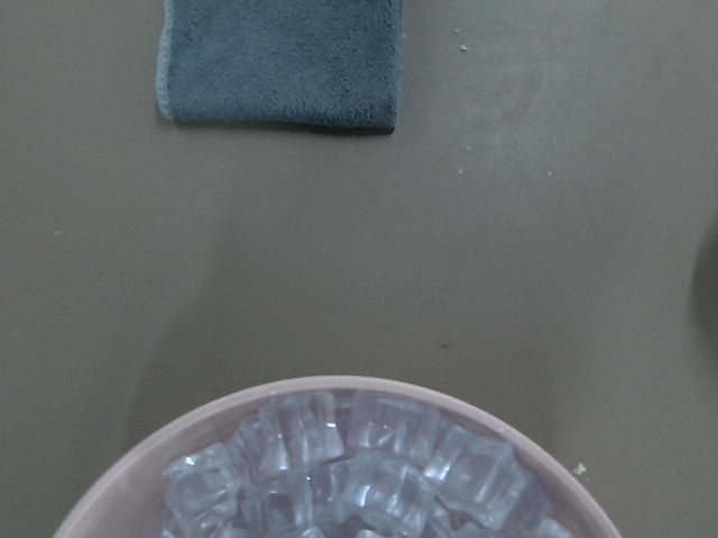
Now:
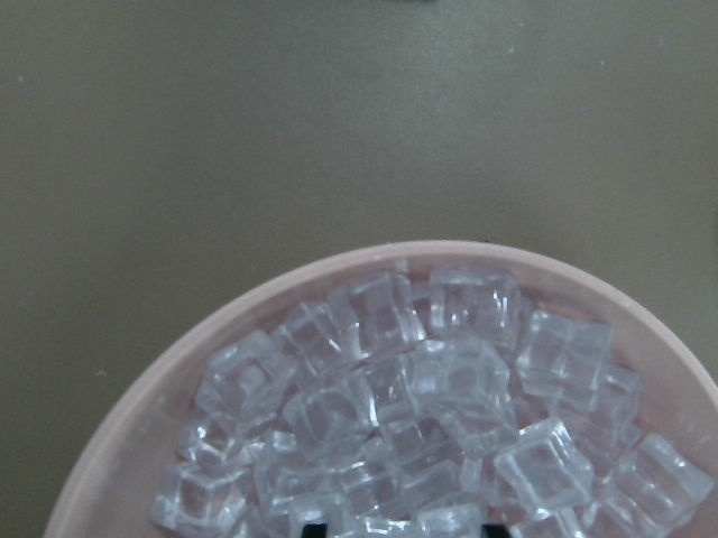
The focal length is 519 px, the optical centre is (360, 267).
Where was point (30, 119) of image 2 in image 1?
[61, 268]
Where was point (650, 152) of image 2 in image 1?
[607, 250]
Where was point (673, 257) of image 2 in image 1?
[643, 350]
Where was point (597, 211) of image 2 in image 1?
[557, 310]
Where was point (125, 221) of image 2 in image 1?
[132, 346]
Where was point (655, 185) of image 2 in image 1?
[616, 281]
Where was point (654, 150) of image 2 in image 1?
[612, 248]
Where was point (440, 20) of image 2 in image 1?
[393, 153]
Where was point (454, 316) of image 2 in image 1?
[375, 434]
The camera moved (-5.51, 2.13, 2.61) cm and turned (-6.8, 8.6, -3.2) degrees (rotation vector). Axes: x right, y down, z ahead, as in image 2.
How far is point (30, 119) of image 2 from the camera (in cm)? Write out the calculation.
In image 1: (61, 268)
Lens distortion: small
Without the rotation = (61, 268) rotated by (6.8, -8.6, 3.2) degrees = (-55, 182)
Parallax in x = -55 - 30 = -85 px
Pixels from centre = -55 - 360 = -415 px
Depth = (focal length · move right - pixels from centre · move ahead) / parallax = (519 · (-5.51) - (-415) · 2.61) / (-85) = (-2859.69 - (-1083.15)) / (-85) = -1776.54 / (-85) = 20.9 cm
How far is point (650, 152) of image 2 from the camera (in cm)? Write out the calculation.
In image 1: (607, 250)
Lens distortion: small
Without the rotation = (607, 250) rotated by (6.8, -8.6, 3.2) degrees = (521, 202)
Parallax in x = 521 - 650 = -129 px
Pixels from centre = 521 - 360 = 161 px
Depth = (focal length · move right - pixels from centre · move ahead) / parallax = (519 · (-5.51) - 161 · 2.61) / (-129) = (-2859.69 - 420.21) / (-129) = -3279.9 / (-129) = 25.4 cm
